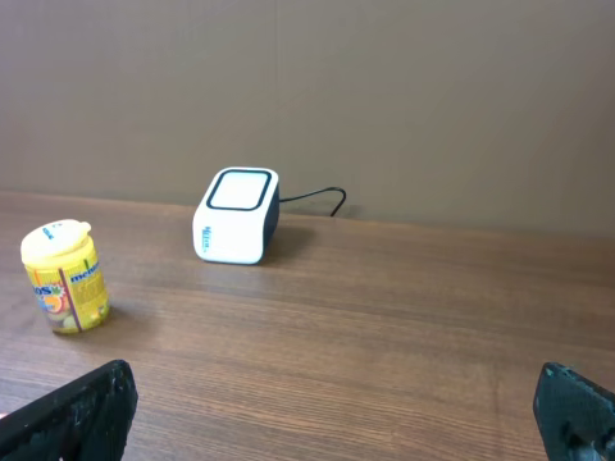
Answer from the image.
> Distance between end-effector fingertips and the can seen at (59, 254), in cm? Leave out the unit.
36.1
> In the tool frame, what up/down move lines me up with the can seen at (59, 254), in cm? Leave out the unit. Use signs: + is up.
-9.9
